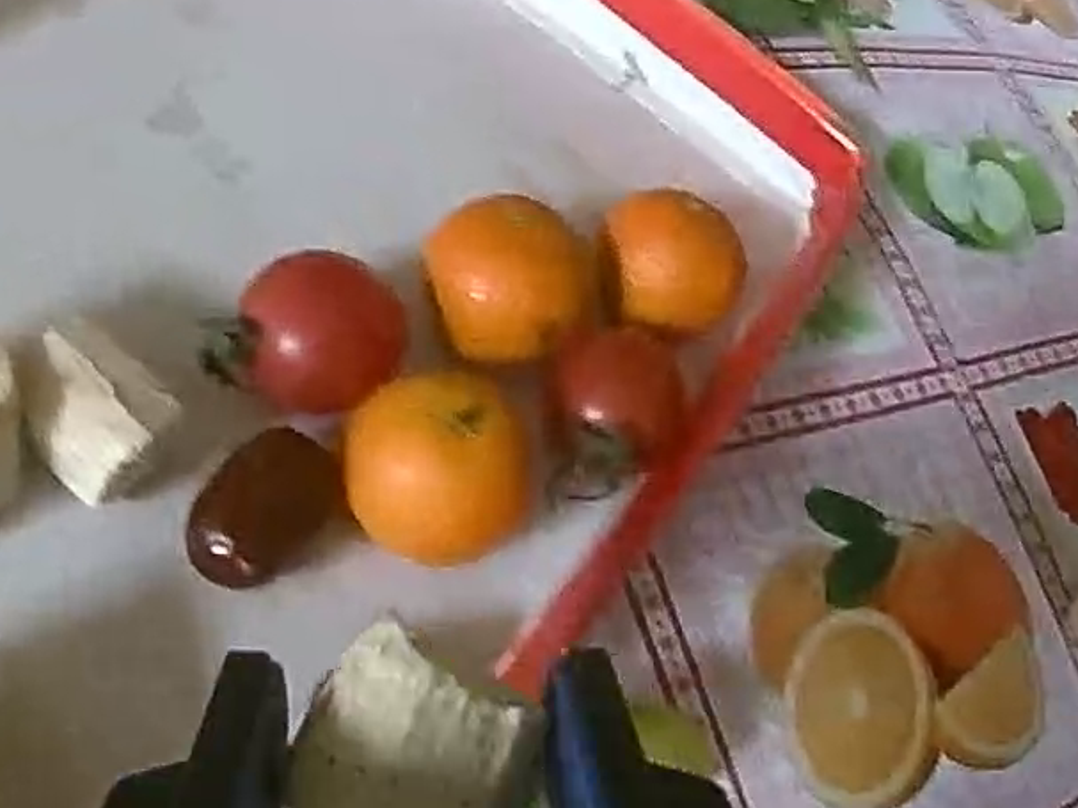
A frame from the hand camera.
Input: If this image had been mistakenly mirrored left-to-right, on which side of the tomato seen at x=313, y=336 would the small orange seen at x=510, y=279 appear, left or right?
Output: Left
Input: If this picture were rotated 180 degrees, would the small orange seen at x=510, y=279 end up to the left or right of the tomato seen at x=313, y=336?
Output: Left
